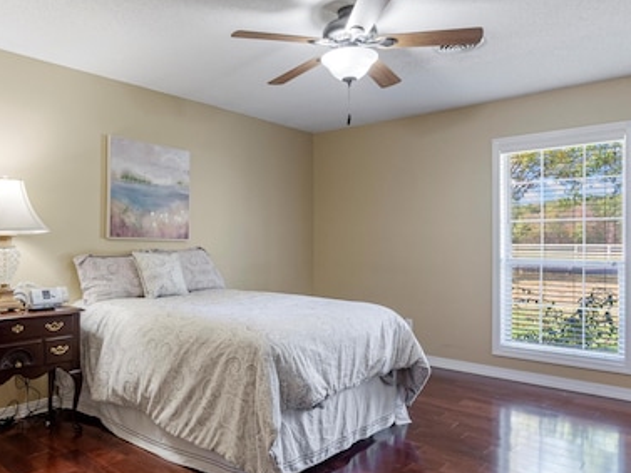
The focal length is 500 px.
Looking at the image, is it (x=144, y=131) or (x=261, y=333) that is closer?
(x=261, y=333)

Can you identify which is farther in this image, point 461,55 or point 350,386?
point 461,55

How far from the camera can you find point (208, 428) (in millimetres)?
2326

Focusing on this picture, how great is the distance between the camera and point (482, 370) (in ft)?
15.1

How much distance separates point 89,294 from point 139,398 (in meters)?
0.98

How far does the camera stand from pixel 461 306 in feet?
15.5

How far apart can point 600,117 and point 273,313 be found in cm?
306

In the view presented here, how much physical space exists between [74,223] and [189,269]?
937 mm

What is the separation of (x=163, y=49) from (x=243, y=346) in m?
2.04

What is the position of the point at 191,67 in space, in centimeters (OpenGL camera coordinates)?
(-90, 122, -348)

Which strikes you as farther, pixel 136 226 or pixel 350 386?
pixel 136 226

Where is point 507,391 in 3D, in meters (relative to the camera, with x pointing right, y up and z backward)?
(1.46, -1.20, -4.06)

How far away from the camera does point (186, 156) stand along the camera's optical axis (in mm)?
4183

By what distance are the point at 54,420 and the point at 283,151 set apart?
11.1 feet

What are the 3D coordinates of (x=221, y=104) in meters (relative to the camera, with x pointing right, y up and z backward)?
(-0.87, 1.21, -4.45)

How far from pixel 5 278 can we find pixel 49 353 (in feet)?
1.86

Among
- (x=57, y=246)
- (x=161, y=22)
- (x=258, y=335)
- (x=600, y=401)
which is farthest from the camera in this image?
(x=600, y=401)

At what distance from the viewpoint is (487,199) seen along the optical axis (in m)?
4.58

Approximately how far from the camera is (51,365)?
270cm

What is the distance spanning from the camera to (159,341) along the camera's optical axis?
254cm

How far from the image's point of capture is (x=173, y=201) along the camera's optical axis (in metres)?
4.07

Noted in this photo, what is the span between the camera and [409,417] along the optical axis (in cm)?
334

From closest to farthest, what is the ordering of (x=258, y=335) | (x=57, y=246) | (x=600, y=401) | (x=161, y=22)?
(x=258, y=335)
(x=161, y=22)
(x=57, y=246)
(x=600, y=401)
